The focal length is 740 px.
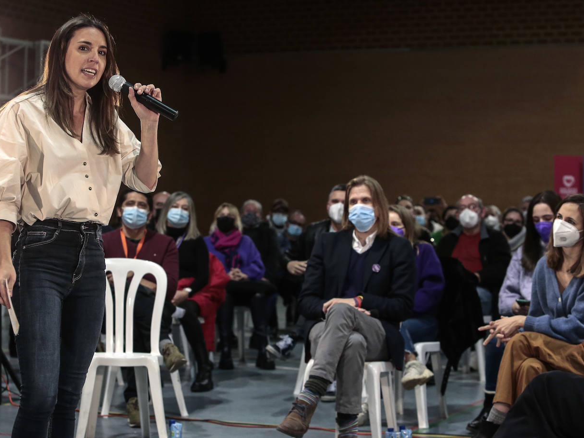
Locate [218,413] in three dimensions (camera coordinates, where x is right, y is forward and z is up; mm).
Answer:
(-393, 3998, -1044)

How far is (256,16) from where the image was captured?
11760 millimetres

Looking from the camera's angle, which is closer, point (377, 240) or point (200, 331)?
point (377, 240)

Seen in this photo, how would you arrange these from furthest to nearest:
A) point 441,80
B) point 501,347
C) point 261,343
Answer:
point 441,80 → point 261,343 → point 501,347

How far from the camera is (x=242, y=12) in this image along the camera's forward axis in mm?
11816

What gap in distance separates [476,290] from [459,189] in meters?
6.99

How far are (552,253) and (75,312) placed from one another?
2.16 meters

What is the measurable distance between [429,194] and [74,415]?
9384 millimetres

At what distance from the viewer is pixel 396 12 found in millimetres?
11142

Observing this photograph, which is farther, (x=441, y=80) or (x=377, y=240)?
(x=441, y=80)

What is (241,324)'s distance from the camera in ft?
18.9

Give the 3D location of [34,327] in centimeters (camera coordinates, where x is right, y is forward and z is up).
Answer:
(-63, 182, -27)

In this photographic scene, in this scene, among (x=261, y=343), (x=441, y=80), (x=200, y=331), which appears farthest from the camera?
(x=441, y=80)

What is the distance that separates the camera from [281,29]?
1170cm

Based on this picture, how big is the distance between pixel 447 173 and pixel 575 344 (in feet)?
26.3

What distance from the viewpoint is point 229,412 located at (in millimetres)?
4025

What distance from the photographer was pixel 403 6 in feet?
36.4

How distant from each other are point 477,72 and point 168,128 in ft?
15.6

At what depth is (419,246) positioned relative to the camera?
13.9 ft

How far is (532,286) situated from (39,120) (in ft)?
7.47

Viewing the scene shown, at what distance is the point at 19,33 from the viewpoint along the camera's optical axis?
9.26 meters

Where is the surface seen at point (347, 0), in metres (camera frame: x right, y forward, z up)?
(0.86, 11.44, 3.36)

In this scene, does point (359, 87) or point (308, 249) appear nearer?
point (308, 249)
